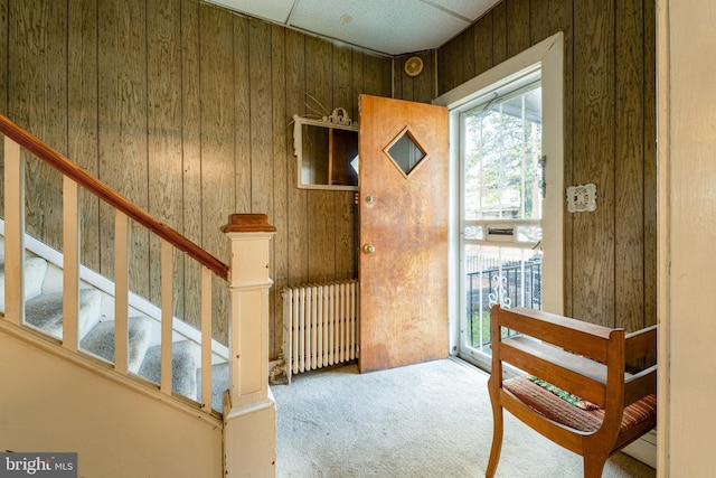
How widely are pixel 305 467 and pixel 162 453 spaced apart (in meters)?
0.60

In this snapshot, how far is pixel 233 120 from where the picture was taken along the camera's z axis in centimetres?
211

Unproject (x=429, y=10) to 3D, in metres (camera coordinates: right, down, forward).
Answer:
(0.49, -1.57, 2.04)

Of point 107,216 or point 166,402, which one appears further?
point 107,216

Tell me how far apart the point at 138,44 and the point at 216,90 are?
50cm

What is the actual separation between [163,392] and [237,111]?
180 cm

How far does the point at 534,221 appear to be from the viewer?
1.89 metres

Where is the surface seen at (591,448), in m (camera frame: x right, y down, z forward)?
(0.74, 0.66, 0.94)

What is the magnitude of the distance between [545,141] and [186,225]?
2.34 metres

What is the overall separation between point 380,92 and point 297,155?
3.20ft

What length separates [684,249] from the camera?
0.49 meters

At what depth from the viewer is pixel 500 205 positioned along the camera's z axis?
213cm

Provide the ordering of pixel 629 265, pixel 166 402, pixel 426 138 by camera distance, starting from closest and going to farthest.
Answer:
pixel 166 402 < pixel 629 265 < pixel 426 138

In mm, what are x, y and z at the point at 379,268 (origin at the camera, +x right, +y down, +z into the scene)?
(165, 220, 2248)

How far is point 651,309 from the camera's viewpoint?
135 cm

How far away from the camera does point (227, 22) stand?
2.08 m

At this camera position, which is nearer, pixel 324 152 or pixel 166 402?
pixel 166 402

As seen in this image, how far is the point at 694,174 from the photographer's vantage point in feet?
1.54

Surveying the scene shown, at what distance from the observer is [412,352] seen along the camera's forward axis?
2348 millimetres

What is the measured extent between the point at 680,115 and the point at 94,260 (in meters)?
2.58

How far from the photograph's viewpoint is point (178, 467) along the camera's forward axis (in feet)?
3.73

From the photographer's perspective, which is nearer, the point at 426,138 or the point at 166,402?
the point at 166,402

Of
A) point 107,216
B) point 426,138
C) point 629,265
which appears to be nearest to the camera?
point 629,265
